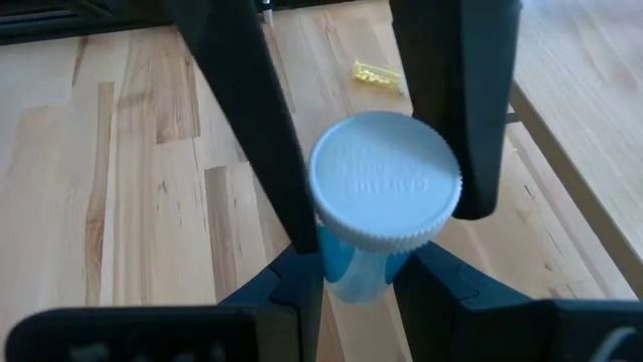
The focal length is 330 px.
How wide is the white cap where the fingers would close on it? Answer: 2.5 centimeters
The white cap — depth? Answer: 5.5 centimeters
